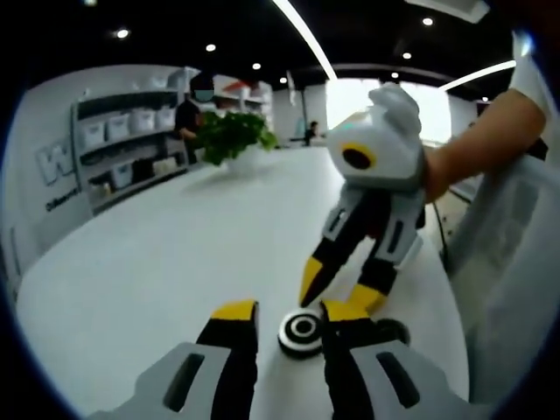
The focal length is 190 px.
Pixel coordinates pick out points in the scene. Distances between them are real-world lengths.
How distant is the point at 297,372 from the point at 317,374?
1.5cm

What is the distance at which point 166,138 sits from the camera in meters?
2.145

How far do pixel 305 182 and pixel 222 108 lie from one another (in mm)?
3135

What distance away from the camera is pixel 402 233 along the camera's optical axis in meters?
0.119

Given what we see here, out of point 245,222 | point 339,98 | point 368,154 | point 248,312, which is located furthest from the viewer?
point 339,98

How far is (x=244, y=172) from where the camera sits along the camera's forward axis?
747 millimetres

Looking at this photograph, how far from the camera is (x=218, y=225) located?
35.6 cm

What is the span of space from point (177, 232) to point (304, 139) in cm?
187.9

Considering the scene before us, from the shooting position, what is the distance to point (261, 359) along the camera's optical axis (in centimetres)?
12.0

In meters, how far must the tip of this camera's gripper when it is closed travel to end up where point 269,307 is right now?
0.070

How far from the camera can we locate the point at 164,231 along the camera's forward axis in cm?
35.3

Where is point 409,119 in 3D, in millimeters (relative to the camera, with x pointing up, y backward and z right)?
(67, -96, 87)

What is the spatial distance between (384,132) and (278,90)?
17.873 feet

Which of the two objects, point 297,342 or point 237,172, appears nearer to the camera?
point 297,342

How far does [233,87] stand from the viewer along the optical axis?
9.538ft

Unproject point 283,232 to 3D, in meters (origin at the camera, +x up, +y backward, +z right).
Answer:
(-0.027, -0.311, -0.003)

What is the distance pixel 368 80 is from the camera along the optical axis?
3.610 m

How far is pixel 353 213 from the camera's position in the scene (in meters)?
0.162

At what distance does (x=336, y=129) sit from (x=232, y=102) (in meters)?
3.679

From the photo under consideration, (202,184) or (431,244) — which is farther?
(202,184)

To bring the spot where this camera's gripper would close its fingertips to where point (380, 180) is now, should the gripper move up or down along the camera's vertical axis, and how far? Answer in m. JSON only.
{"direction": "up", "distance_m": 0.087}

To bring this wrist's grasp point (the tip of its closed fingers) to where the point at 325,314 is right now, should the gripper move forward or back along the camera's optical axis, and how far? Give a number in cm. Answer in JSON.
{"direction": "back", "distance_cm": 2.4}

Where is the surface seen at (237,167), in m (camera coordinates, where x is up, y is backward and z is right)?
(0.199, -0.730, -0.194)

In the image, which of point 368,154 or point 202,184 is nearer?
point 368,154

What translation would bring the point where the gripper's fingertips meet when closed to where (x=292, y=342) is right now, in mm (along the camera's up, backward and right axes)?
(-38, -3, 2)

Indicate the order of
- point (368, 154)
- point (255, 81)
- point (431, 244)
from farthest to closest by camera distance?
point (255, 81) > point (431, 244) > point (368, 154)

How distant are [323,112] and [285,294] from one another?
527.4cm
